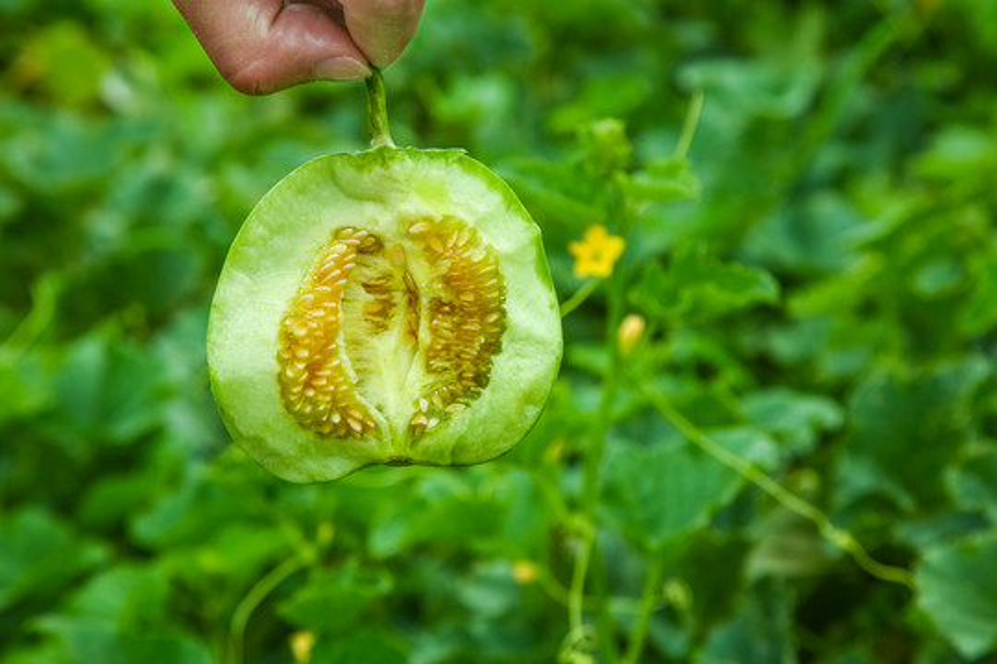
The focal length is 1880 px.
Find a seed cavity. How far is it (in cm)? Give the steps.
Position in the image: (392, 331)
Opposite edges: (288, 412), (490, 251)
Apparent size = sqrt((490 - 288)^2 + (412 - 251)^2) = 258 px
True size ≈ 8.4 cm
Distance = focal length * true size / apparent size = 1880 * 8.4 / 258 = 61.2 cm
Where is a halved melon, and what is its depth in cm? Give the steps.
Position in the image: (383, 318)
Opposite edges: (213, 391), (541, 244)
Apparent size = sqrt((541 - 213)^2 + (391 - 244)^2) = 359 px
True size ≈ 11.6 cm
Distance = focal length * true size / apparent size = 1880 * 11.6 / 359 = 60.7 cm
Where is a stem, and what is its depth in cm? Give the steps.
Position in the image: (781, 495)
Opposite edges: (645, 391), (912, 587)
Apparent size = sqrt((912 - 645)^2 + (587 - 391)^2) = 331 px
True size ≈ 14.5 cm
Distance = focal length * true size / apparent size = 1880 * 14.5 / 331 = 82.4 cm
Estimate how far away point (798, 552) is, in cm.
85.5
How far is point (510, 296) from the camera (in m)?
0.60
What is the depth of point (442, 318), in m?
0.61
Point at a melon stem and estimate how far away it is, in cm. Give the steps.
Position in the image: (377, 111)
Opposite edges: (373, 69), (381, 146)
Apparent size = sqrt((381 - 373)^2 + (146 - 69)^2) = 77 px
True size ≈ 2.4 cm
Distance = focal length * true size / apparent size = 1880 * 2.4 / 77 = 58.6 cm
